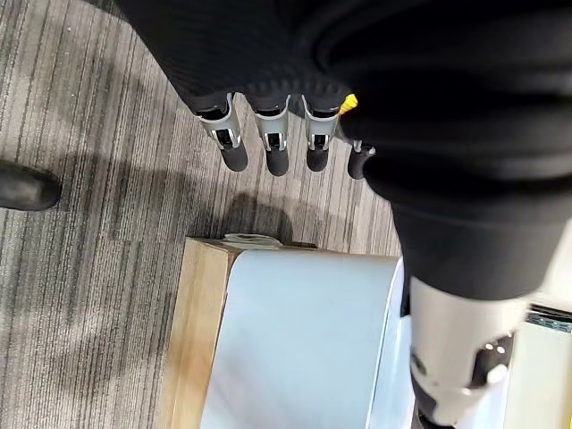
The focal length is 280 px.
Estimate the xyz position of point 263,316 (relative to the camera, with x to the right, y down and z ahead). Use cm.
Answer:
(-3.2, 10.0, 31.9)

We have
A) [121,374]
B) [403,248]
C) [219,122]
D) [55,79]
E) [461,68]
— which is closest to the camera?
[461,68]

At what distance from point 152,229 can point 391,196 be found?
51.6 cm

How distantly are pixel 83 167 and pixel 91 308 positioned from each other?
228 mm

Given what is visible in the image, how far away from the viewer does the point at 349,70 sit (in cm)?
5.4

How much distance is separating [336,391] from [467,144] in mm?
223

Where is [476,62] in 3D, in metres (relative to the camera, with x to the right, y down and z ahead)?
(0.027, -0.025, 0.040)

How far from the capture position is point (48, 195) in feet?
1.34

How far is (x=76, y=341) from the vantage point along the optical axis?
443 mm

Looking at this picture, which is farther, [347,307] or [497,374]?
[347,307]

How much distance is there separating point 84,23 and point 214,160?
28.2 centimetres

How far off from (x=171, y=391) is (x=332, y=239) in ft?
1.77

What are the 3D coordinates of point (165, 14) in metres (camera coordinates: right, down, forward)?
(-0.027, -0.047, 0.060)

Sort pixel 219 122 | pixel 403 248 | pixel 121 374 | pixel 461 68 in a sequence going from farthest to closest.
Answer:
pixel 121 374 → pixel 219 122 → pixel 403 248 → pixel 461 68

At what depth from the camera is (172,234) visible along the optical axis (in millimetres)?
517

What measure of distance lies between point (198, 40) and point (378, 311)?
7.38 inches

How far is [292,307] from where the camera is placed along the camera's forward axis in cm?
28.5

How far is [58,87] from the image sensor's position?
0.41 meters

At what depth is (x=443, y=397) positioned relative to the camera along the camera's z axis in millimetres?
69

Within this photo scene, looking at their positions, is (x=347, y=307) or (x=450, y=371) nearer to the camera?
(x=450, y=371)

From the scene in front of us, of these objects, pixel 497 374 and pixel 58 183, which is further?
pixel 58 183

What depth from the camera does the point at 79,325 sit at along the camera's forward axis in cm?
44.4

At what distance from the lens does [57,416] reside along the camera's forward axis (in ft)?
1.42
